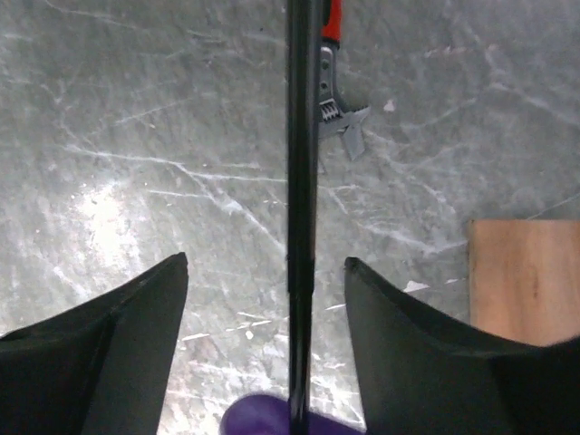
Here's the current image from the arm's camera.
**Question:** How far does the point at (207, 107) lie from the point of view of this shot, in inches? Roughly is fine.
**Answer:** The depth is 15in.

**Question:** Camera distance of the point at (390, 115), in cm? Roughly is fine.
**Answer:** About 39cm from the camera.

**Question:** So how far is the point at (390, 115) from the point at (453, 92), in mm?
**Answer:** 71mm

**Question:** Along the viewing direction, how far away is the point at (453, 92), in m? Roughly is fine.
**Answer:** I'd estimate 0.40m.

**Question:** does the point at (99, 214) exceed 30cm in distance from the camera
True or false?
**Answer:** true

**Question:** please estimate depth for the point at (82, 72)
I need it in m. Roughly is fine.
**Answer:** Somewhere near 0.37m.

